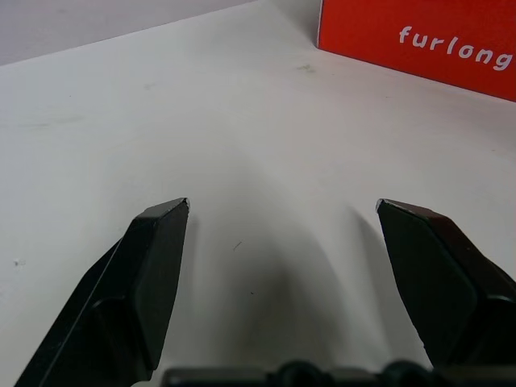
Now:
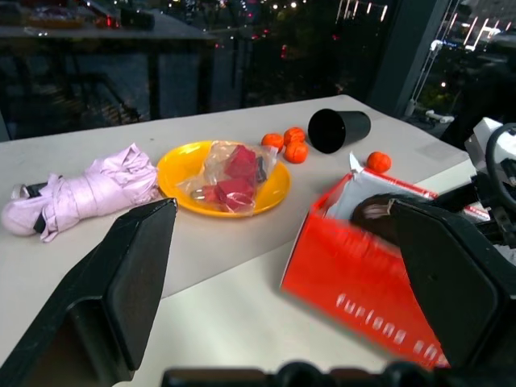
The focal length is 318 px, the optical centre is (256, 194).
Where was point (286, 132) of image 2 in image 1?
out of view
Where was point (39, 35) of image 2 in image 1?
out of view
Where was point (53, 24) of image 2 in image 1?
out of view
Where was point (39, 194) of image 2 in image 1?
out of view
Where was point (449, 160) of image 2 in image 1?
out of view
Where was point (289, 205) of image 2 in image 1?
out of view
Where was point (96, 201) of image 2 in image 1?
out of view
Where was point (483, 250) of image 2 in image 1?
on the gripper
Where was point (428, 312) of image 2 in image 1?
on the gripper
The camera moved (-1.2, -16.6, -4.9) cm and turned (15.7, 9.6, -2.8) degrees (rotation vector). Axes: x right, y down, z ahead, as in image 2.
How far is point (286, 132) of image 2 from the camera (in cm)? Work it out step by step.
Same point in image 1: out of view, so can't triangulate
Estimated depth ≈ 59.5 cm
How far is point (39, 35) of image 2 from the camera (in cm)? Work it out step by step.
Same point in image 1: out of view, so can't triangulate
Estimated depth ≈ 95.2 cm
